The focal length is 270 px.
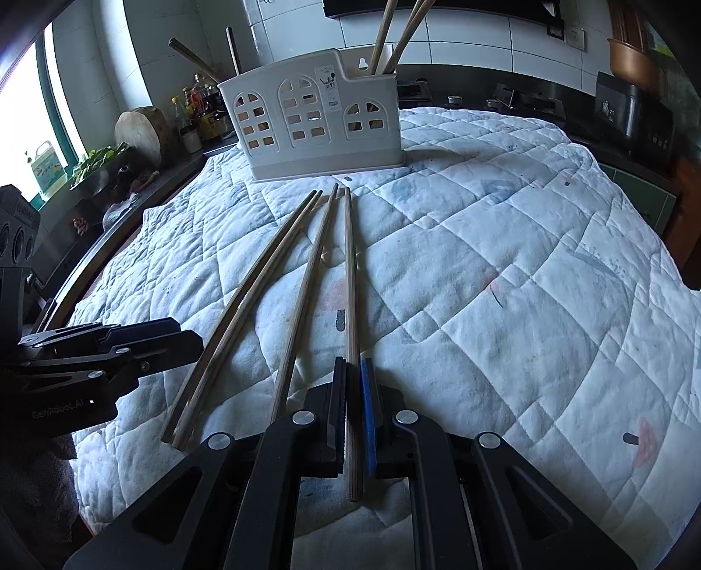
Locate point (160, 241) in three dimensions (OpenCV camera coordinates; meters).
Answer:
(-0.240, -0.073, 0.276)

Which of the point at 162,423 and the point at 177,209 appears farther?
the point at 177,209

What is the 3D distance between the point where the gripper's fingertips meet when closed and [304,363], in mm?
26

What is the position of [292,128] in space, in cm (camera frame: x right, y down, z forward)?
(-6.1, -18.2, 24.3)

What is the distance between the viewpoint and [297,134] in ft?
0.816

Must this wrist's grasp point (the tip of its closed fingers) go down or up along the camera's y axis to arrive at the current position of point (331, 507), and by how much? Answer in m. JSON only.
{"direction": "down", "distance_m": 0.050}

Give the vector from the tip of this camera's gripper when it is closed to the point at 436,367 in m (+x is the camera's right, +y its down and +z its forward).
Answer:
(0.041, -0.003, -0.007)

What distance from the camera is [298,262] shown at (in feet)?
0.618

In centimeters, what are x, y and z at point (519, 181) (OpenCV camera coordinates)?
(17.7, -12.2, 22.1)

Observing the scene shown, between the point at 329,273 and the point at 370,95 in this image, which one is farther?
the point at 370,95

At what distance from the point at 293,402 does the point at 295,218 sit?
0.157 metres

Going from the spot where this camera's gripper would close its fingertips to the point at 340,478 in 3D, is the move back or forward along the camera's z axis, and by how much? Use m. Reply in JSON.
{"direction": "back", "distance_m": 0.033}

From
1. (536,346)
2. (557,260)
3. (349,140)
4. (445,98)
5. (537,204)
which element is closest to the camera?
(536,346)

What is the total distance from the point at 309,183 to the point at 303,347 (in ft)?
0.652

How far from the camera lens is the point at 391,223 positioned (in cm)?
20.1

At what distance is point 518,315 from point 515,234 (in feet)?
0.255

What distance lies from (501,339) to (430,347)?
0.039m

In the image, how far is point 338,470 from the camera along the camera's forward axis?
6.6 centimetres

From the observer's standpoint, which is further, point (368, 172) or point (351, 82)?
point (368, 172)

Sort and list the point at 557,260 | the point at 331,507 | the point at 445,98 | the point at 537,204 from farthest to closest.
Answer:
the point at 445,98
the point at 537,204
the point at 557,260
the point at 331,507

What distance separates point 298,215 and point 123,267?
0.872ft

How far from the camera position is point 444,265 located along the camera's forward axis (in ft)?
0.537

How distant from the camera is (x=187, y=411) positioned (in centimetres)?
12.2

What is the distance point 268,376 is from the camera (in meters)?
0.135

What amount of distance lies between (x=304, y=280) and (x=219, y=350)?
6.9cm

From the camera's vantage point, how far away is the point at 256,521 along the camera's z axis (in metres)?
0.039

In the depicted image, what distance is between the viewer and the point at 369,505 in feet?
0.284
